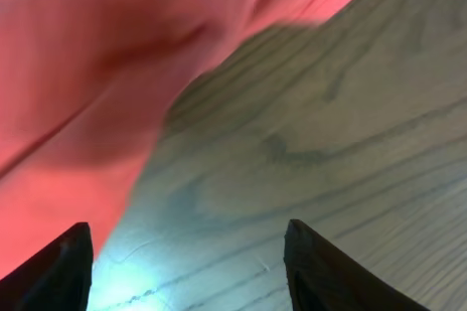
**Using the camera on my hand, how far up or down is the wrinkled red cloth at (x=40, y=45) from where I point (mm)? Format: JSON Count down as positive.**
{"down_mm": -35}

**Is the gripper more to the left than the wrinkled red cloth is? Format: JSON**
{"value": false}

**How far in front of the tool tip does the wrinkled red cloth sit along the gripper's axis, ignoring sideways offset (mm)? Format: JSON**
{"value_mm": 127}

